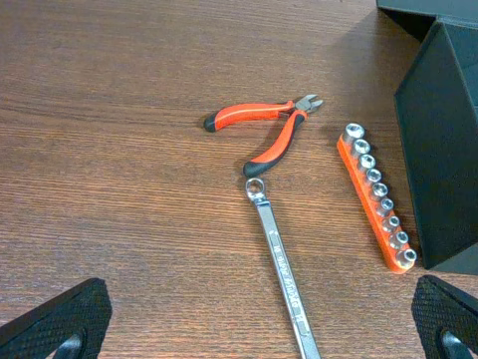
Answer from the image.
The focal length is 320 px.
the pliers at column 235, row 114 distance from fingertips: 20.4 centimeters
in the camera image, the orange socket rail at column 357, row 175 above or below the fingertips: Above
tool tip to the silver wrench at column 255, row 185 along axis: 15.4 centimeters
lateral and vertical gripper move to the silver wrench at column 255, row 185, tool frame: Left: 0.6 centimeters, then down: 4.3 centimeters
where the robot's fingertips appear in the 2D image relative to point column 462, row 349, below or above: Above
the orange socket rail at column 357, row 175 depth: 25.7 centimeters
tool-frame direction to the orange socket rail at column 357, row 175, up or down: Down
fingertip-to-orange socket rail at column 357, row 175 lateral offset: Right: 7.4 centimeters
